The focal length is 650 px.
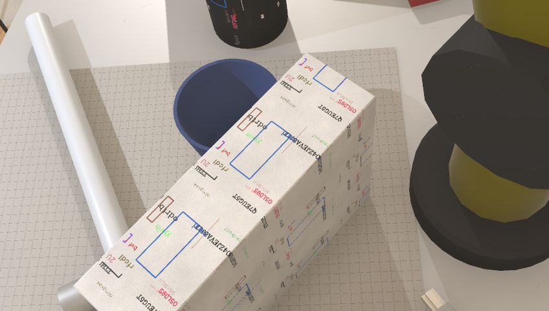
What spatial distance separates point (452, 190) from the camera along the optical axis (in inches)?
20.14

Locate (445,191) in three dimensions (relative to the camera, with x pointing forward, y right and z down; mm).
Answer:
(512, 134, 28)

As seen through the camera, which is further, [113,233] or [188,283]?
[113,233]

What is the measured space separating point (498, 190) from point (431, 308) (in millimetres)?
107

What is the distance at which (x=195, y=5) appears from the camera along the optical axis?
67.6 cm

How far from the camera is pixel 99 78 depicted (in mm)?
642

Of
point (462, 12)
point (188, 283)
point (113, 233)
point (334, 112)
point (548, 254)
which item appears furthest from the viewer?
point (462, 12)

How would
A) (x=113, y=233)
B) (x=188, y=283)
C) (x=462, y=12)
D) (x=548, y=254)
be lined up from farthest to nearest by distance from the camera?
(x=462, y=12)
(x=113, y=233)
(x=548, y=254)
(x=188, y=283)

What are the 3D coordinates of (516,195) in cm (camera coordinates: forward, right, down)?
(45.2, 16.9, 2.8)

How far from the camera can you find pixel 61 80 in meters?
0.61

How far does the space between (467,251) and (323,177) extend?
14.2 centimetres

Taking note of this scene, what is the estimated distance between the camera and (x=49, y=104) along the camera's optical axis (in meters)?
0.63

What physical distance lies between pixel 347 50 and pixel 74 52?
0.909 ft

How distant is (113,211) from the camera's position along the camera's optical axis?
0.55m

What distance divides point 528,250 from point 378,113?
0.18m

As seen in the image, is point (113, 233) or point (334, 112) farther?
point (113, 233)

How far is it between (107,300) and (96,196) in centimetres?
19.3

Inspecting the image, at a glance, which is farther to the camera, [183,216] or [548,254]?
[548,254]

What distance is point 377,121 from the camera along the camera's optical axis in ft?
1.93

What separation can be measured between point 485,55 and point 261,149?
14.8 cm

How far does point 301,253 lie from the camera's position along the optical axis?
0.49m

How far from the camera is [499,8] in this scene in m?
0.32

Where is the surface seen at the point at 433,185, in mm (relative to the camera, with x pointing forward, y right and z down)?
(515, 126, 24)
